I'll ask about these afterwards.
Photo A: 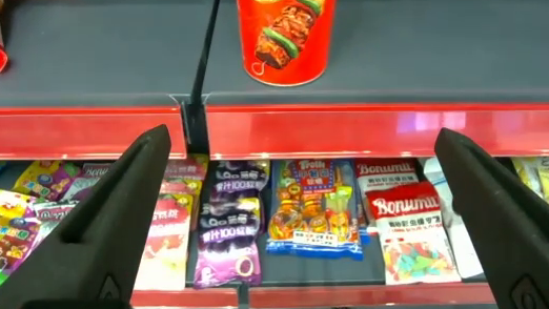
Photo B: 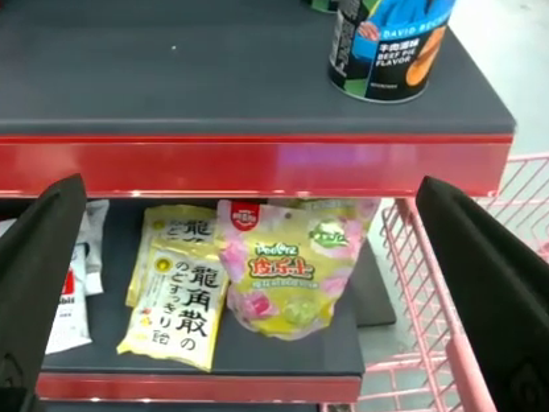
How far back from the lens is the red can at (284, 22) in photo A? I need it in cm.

21.4 centimetres

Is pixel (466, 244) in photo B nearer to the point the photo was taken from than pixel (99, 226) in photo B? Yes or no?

yes

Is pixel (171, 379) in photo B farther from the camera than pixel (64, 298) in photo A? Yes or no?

yes

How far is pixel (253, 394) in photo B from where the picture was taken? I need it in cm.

59.8 centimetres

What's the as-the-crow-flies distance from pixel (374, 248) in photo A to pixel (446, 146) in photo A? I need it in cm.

51.4 centimetres

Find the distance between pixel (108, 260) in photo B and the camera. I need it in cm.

67.1 centimetres

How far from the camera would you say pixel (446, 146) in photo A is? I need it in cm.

11.7 centimetres

